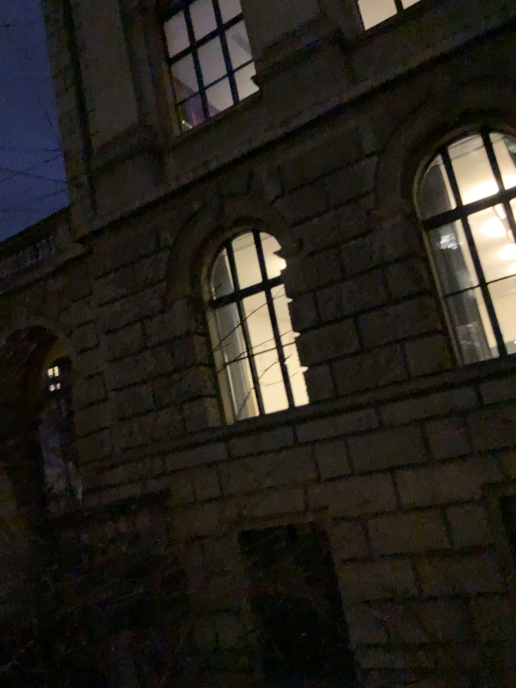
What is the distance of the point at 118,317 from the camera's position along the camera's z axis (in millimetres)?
1354

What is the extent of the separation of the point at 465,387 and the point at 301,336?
1.50ft

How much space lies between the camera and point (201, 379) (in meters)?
1.21

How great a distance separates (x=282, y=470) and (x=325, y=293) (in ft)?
1.84

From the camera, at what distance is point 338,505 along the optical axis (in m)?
1.35

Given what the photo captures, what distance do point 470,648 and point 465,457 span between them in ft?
3.60

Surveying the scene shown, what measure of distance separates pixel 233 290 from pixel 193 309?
0.09 meters

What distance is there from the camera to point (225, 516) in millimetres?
1530

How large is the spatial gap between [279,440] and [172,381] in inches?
10.7

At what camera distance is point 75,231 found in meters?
1.26

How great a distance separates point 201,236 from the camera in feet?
3.35

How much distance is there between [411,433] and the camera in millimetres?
930

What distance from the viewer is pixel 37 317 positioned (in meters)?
1.42

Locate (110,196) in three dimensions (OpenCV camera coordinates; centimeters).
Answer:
(-30, -28, 116)

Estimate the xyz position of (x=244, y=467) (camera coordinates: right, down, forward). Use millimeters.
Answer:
(-35, 378, 1661)

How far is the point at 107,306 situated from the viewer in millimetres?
1340

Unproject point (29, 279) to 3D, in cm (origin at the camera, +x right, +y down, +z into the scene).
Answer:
(-50, -13, 127)
